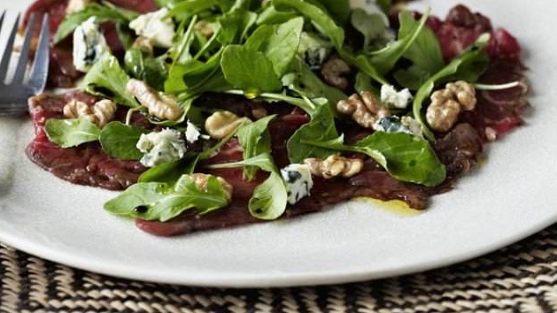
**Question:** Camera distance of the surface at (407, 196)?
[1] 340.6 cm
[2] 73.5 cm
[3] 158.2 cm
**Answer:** 2

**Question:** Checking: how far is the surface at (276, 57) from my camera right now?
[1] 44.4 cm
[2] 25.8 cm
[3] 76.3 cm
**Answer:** 3

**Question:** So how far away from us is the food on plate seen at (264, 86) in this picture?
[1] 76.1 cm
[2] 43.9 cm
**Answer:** 1

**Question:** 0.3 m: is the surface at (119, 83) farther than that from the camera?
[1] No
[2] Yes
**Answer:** 2

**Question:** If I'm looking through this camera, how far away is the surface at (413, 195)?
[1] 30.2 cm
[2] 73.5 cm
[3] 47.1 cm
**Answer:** 2

